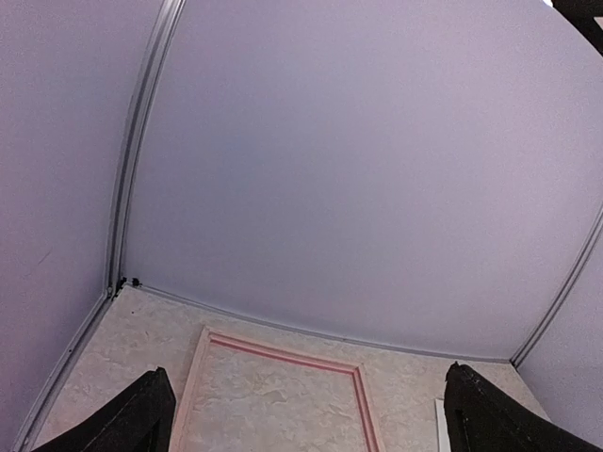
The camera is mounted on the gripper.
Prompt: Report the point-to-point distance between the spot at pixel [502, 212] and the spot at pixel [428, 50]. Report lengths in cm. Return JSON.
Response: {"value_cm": 39.8}

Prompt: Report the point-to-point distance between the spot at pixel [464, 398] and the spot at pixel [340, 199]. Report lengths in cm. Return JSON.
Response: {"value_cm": 55.1}

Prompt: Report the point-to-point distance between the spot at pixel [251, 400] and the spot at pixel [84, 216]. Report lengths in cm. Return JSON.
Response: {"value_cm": 39.3}

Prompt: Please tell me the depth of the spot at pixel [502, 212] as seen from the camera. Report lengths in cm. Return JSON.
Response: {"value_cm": 66.9}

